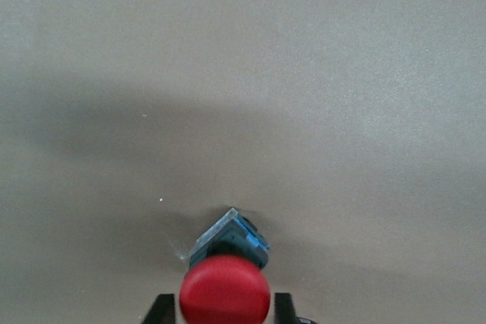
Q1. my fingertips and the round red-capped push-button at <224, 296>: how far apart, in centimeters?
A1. Close to 2.4 centimeters.

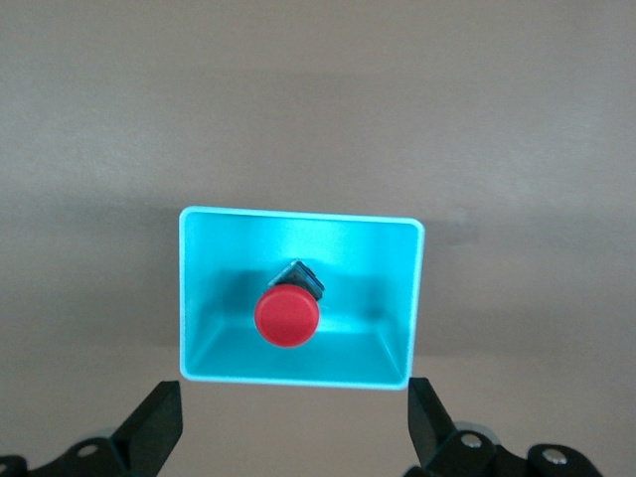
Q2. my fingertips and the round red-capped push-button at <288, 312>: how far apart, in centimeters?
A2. Close to 6.6 centimeters.

